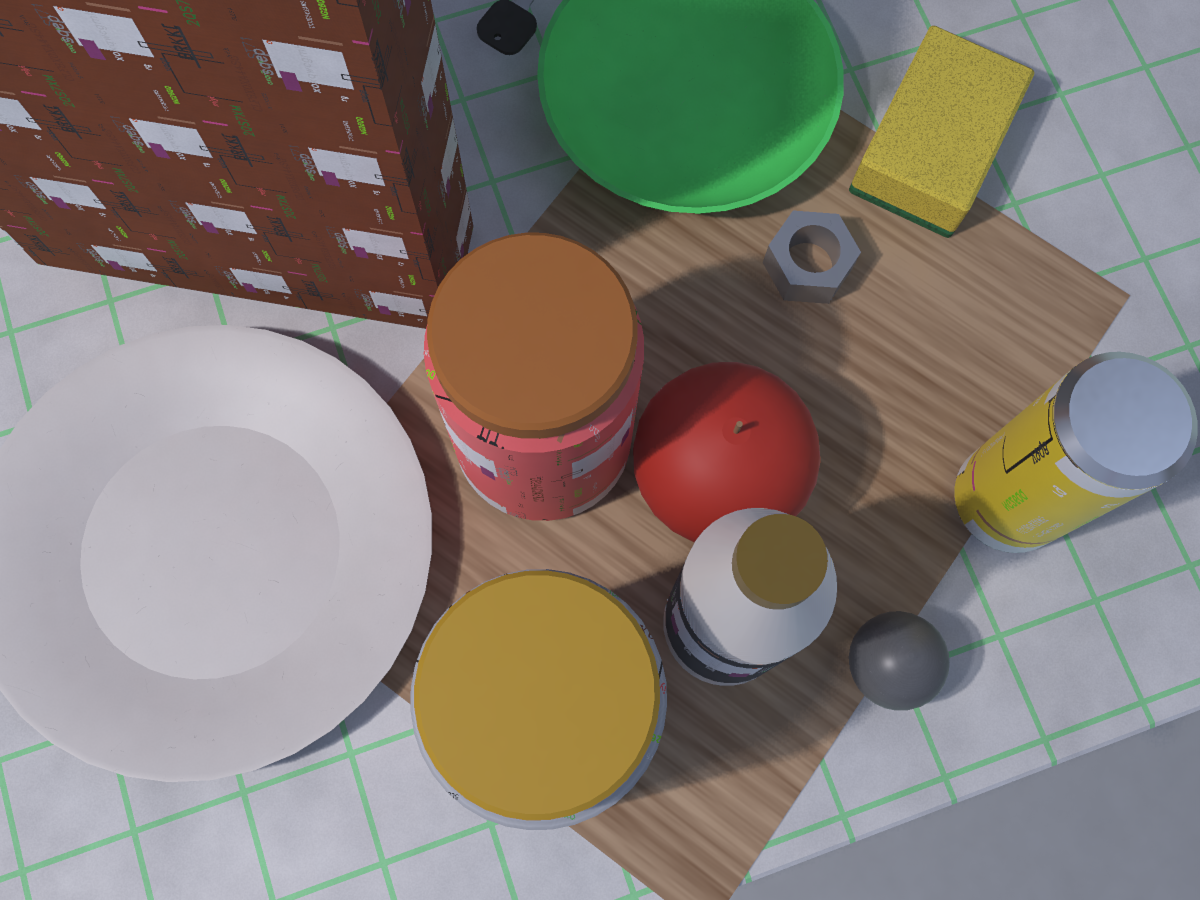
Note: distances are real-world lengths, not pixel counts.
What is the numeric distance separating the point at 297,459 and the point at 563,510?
0.423 feet

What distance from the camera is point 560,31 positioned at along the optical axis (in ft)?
2.006

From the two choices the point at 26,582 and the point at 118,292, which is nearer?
the point at 26,582

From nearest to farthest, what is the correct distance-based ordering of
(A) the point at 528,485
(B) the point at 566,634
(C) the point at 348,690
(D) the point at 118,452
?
(B) the point at 566,634
(A) the point at 528,485
(C) the point at 348,690
(D) the point at 118,452

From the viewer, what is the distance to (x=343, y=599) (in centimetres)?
55.5

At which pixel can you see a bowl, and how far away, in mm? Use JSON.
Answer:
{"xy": [691, 96], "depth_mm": 629}

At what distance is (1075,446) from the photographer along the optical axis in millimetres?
448

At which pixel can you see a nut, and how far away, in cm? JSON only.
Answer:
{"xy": [819, 235], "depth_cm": 60.2}

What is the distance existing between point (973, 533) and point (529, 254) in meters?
0.255

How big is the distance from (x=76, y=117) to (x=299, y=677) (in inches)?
9.75

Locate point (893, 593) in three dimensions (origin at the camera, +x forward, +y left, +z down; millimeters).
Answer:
(567, -135, 66)

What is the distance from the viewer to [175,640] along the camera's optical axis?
552 millimetres

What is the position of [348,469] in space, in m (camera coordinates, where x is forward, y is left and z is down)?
(0.569, 0.116, 0.009)

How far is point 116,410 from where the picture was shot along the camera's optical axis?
571mm

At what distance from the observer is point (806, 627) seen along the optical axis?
43.6cm

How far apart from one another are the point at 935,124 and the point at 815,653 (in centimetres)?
26.0

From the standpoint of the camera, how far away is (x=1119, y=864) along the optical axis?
137.8 centimetres

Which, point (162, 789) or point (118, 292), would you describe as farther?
point (118, 292)

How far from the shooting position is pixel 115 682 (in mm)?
542
